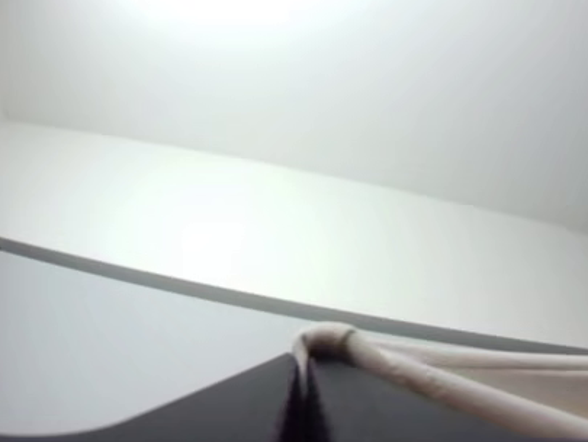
If I'm looking through this camera, how far away is the spot at [129, 144]? (in cm) Tell me briefly.

The depth at the spot at [129, 144] is 126.1 centimeters.

How far away from the viewer does the pale ceiling near [539, 37] sit? (in cm) Answer in a sentence. It may not be in the frame, in which case answer 'NOT_FOUND'.

Along the camera's viewing axis, the pale ceiling near [539, 37] is 86.9 centimeters out.

